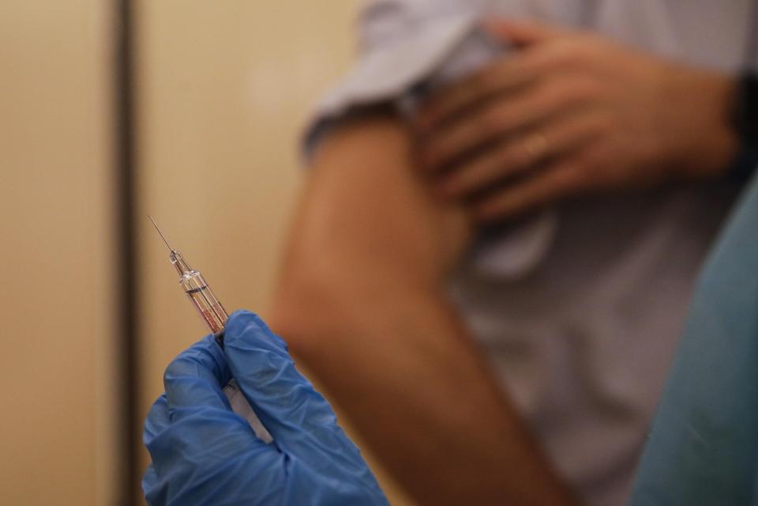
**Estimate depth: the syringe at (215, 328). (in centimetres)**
Looks like 40.1 cm.

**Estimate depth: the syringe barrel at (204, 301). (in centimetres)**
Looks like 40.1 cm.

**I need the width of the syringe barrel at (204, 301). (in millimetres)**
Just about 9 mm.

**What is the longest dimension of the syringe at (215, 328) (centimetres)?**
9.4 cm end to end.

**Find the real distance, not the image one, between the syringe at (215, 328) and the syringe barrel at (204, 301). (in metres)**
roughly 0.011 m

